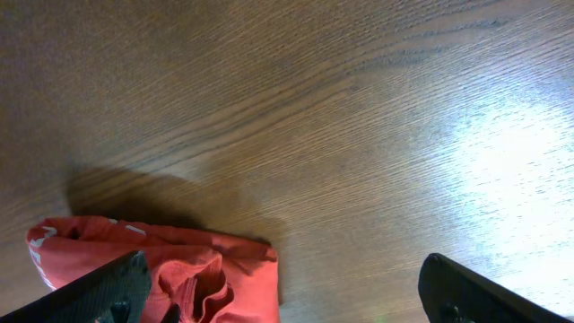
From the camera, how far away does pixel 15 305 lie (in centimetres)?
39.5

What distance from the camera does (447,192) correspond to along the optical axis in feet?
0.776

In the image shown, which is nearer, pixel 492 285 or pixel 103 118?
pixel 492 285

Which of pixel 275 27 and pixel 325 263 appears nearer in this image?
pixel 275 27

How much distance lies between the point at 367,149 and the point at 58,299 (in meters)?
0.206

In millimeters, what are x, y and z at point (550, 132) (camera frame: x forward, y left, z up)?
(206, -190, 20)

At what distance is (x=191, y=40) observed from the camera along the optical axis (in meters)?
0.209

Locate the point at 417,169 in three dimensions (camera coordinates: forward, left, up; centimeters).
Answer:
(23.1, -10.6, -0.7)

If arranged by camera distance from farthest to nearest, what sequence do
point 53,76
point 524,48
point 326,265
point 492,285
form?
point 326,265, point 53,76, point 524,48, point 492,285

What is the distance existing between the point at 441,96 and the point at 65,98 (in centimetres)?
29.7

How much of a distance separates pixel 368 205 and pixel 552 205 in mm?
144

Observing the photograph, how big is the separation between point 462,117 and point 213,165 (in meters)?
0.199

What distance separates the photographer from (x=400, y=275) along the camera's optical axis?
283 mm

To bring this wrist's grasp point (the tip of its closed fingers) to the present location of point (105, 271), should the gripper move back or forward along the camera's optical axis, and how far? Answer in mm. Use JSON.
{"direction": "back", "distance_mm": 20}

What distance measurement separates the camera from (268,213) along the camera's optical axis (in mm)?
269

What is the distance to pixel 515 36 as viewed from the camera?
18.2 cm

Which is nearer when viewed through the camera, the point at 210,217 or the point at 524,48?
the point at 524,48

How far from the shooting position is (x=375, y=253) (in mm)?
275

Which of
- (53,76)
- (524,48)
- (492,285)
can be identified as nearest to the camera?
(492,285)

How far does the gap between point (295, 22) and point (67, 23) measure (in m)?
0.170

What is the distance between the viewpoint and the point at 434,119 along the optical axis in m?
0.212

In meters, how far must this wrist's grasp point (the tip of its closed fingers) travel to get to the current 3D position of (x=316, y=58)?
0.154

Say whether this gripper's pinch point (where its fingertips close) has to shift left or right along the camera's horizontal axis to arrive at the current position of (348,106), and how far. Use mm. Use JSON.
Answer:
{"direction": "right", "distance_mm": 48}

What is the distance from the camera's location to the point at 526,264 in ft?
0.849

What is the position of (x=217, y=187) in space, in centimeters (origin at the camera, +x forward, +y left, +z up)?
(26.3, 6.0, -2.4)

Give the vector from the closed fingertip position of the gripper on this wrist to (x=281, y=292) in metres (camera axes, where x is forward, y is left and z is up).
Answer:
(0.220, 0.003, -0.108)

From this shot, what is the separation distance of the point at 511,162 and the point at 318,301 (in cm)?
22.4
